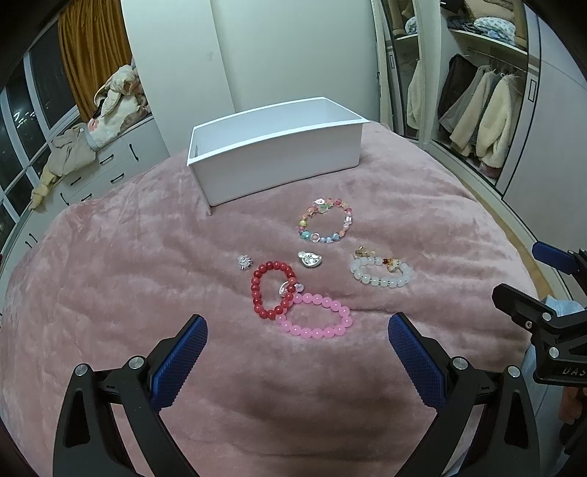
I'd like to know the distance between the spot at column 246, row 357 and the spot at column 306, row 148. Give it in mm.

Approx. 302 mm

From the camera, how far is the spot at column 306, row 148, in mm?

Approx. 325 mm

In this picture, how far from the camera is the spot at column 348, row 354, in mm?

Approx. 204 mm

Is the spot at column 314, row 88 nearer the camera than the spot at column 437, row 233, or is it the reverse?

The spot at column 437, row 233

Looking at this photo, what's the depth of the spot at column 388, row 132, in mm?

Approx. 455 mm

